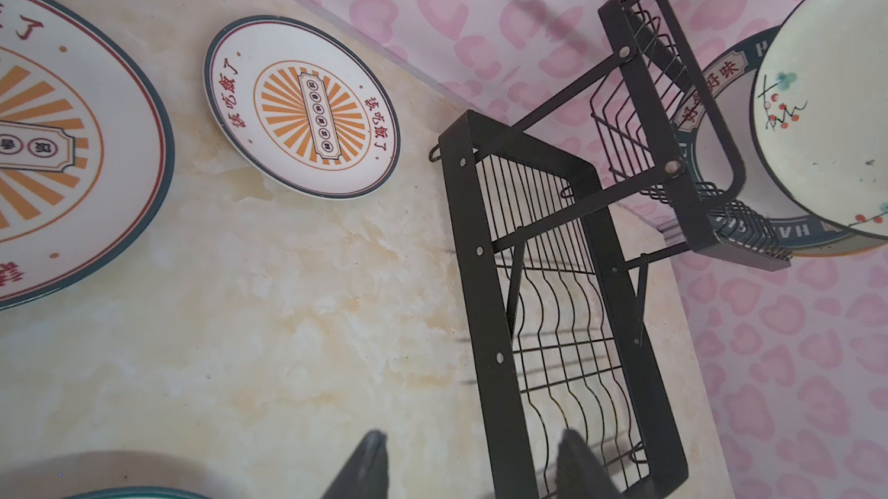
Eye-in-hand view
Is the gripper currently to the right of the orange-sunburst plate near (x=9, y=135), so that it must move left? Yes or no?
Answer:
Yes.
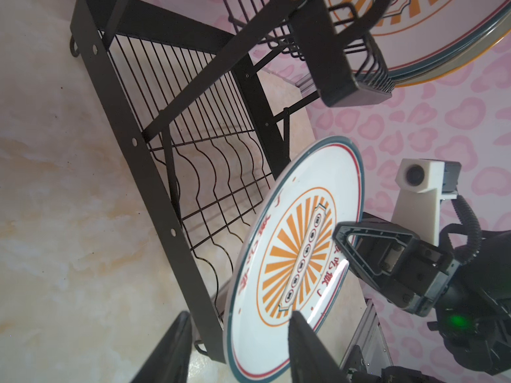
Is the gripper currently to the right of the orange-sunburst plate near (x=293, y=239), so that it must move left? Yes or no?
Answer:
No.
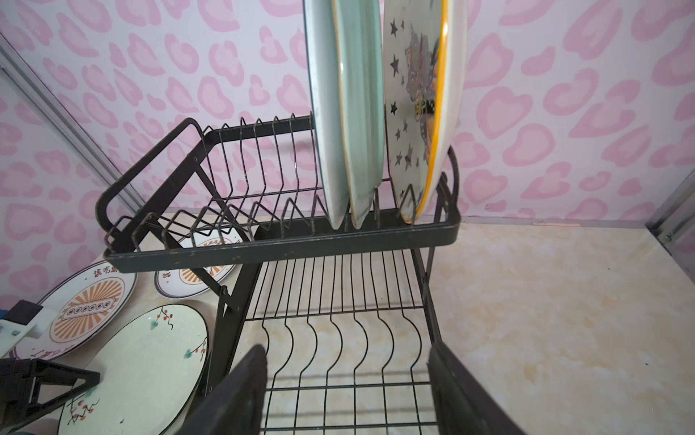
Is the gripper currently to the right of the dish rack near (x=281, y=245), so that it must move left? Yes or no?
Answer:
Yes.
